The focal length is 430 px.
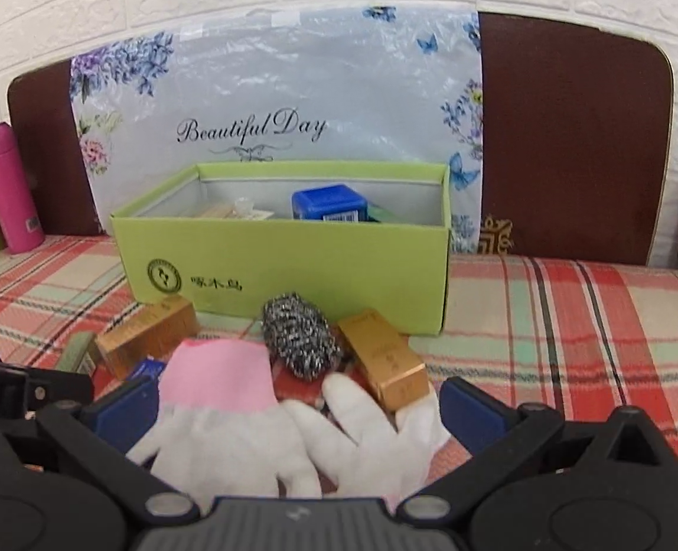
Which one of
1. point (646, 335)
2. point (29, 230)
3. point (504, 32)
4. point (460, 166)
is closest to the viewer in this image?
point (646, 335)

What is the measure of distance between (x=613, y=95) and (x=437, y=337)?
297mm

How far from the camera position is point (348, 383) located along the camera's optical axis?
0.266 metres

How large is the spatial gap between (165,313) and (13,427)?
256 mm

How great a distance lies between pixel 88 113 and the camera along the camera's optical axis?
46.0 cm

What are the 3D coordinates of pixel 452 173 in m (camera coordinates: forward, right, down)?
(0.418, 0.113, -0.100)

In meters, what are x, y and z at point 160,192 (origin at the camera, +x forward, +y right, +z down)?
(0.409, -0.177, -0.083)

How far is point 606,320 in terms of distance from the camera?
321mm

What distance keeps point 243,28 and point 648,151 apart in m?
0.437

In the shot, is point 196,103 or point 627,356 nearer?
point 627,356

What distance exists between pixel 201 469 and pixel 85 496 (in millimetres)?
167

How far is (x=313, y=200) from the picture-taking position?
1.201 feet

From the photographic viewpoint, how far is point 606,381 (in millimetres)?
267

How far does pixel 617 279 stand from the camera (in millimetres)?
369

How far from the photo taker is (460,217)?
0.438 meters

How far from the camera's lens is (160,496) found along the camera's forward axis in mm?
56

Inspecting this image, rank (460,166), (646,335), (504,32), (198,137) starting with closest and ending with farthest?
(646,335)
(504,32)
(460,166)
(198,137)

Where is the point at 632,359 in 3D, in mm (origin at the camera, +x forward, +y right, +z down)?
(280, 230, 65)

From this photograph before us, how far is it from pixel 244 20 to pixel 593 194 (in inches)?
15.69

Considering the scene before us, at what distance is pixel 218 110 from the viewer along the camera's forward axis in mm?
435

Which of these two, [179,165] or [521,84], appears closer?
[521,84]

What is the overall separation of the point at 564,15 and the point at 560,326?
29.9 centimetres
